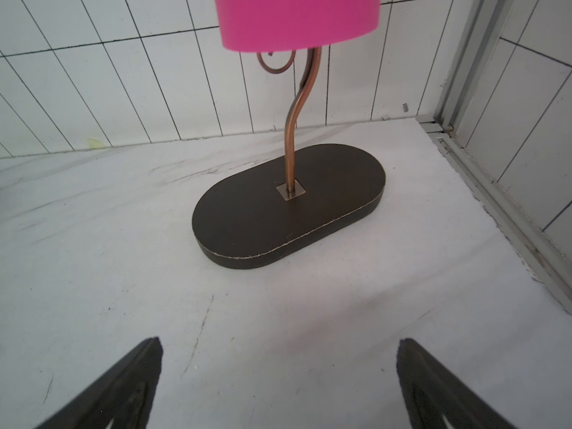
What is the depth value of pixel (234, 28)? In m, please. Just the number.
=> 0.109
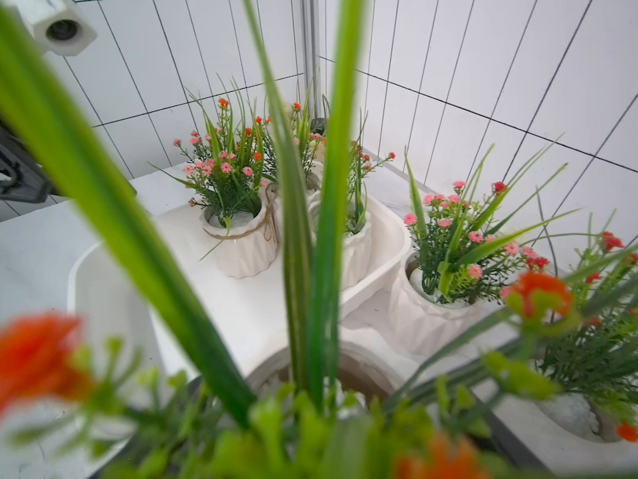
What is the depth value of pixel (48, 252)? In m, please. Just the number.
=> 0.434
